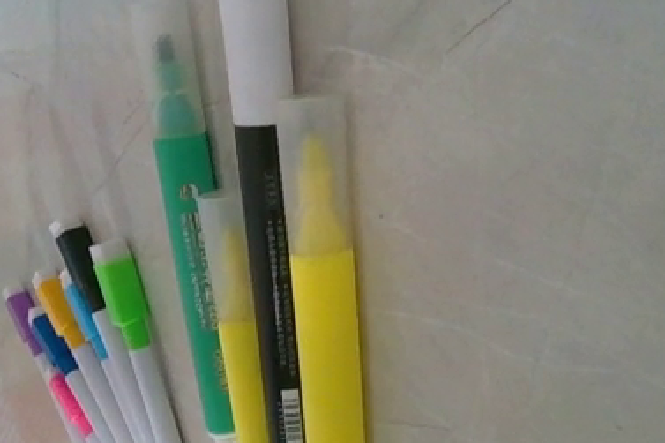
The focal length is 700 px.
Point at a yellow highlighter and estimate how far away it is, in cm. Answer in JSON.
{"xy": [311, 122], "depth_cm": 15.4}
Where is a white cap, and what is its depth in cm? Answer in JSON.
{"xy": [251, 4], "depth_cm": 15.4}
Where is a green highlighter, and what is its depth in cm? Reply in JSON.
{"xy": [186, 166], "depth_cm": 19.4}
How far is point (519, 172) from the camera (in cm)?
12.6
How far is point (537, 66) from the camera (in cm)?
11.7
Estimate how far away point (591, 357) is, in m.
0.125
